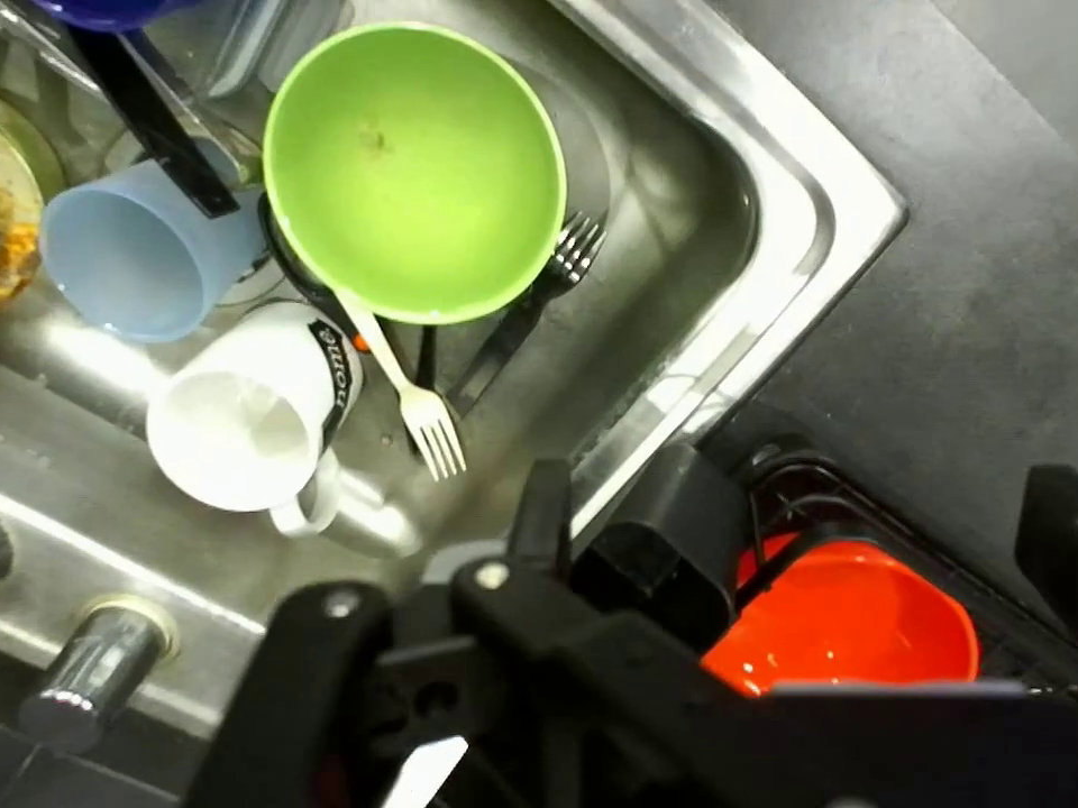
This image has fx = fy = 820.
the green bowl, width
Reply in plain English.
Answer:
Probably around 0.143 meters.
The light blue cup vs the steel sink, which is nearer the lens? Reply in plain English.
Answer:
Pretty sure it's the steel sink.
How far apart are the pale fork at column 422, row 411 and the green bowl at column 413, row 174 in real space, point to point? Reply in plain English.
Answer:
About 0.161 meters, straight-line.
